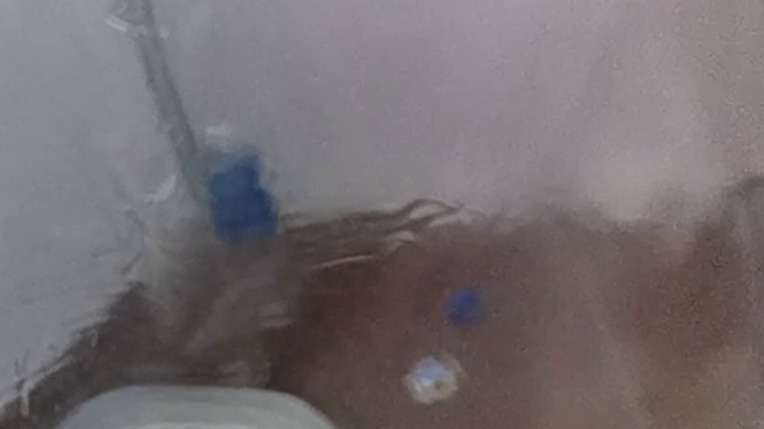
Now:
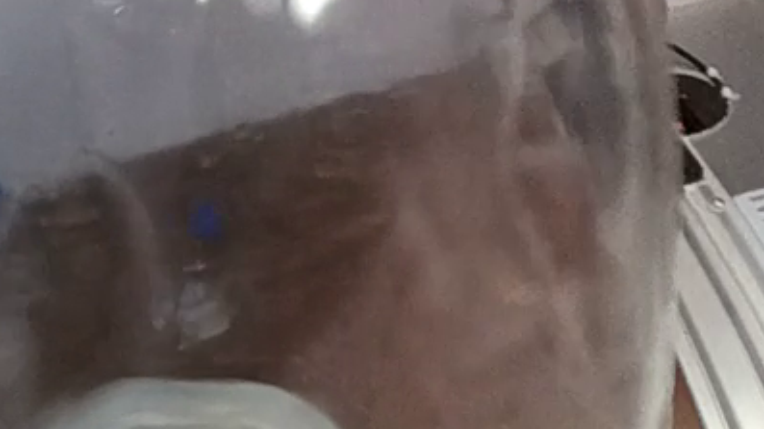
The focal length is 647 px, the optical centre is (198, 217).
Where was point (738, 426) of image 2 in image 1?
out of view
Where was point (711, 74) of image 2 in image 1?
out of view
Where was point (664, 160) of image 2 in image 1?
out of view
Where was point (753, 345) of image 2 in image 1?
out of view
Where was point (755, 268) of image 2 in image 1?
out of view
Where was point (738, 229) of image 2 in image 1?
out of view
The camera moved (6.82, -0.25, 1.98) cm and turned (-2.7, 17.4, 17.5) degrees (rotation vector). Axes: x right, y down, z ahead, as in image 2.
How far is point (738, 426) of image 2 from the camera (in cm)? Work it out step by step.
Match in image 1: out of view, so can't triangulate
Depth ≈ 23.8 cm
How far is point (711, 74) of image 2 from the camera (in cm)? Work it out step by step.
Match in image 1: out of view, so can't triangulate
Depth ≈ 41.8 cm
